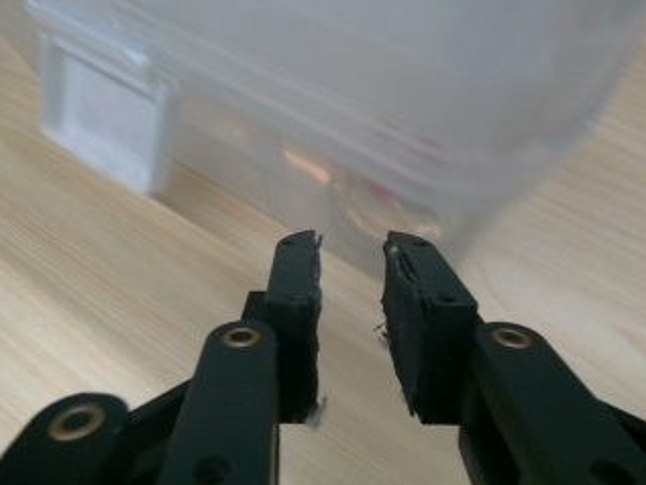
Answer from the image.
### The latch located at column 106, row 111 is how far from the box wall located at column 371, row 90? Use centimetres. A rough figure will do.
15

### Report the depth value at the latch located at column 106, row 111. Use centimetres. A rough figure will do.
17

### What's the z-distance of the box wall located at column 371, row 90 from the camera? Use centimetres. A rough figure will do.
27

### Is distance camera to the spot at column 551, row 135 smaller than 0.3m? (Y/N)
Y

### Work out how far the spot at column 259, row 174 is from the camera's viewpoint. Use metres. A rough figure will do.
0.24

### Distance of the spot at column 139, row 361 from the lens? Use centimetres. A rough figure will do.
20

